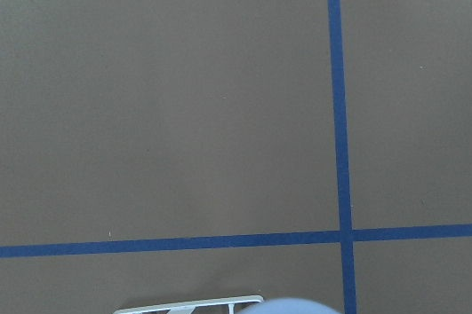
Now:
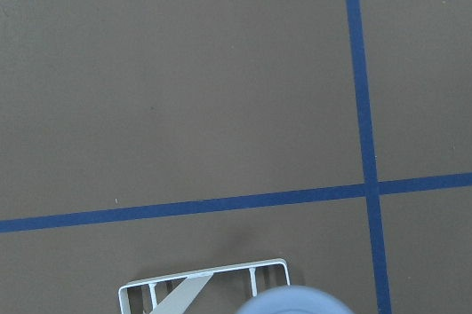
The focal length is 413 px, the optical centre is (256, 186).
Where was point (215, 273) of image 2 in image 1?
[197, 307]
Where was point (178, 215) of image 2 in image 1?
[166, 251]
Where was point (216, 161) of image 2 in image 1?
[204, 202]
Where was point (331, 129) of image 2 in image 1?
[311, 178]
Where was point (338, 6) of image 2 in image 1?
[323, 66]
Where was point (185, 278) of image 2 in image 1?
[169, 310]
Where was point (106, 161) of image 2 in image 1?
[102, 197]
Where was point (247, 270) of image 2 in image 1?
[226, 305]
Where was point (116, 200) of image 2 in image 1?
[110, 234]
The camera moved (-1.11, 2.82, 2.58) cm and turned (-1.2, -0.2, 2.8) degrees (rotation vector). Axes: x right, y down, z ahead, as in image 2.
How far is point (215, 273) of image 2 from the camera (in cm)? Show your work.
Match in image 1: (197, 307)
Lens distortion: small
Corrected for the turn = (197, 307) rotated by (1.2, 0.2, -2.8) degrees = (205, 300)
Parallax in y = 300 - 273 = 27 px
Pixels from centre = 300 - 186 = 114 px
Depth = (focal length * move down - pixels from centre * move ahead) / parallax = (413 * 2.82 - 114 * 2.58) / 27 = (1164.66 - 294.12) / 27 = 870.54 / 27 = 32.2 cm
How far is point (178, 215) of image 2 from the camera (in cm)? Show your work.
Match in image 1: (166, 251)
Lens distortion: small
Corrected for the turn = (166, 251) rotated by (1.2, 0.2, -2.8) degrees = (171, 246)
Parallax in y = 246 - 215 = 31 px
Pixels from centre = 246 - 186 = 60 px
Depth = (focal length * move down - pixels from centre * move ahead) / parallax = (413 * 2.82 - 60 * 2.58) / 31 = (1164.66 - 154.8) / 31 = 1009.86 / 31 = 32.6 cm
